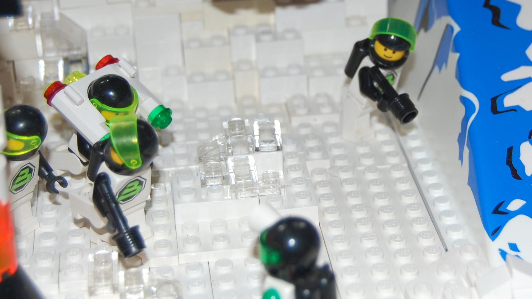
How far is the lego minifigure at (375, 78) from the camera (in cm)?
42.7
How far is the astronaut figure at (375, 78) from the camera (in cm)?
42.7
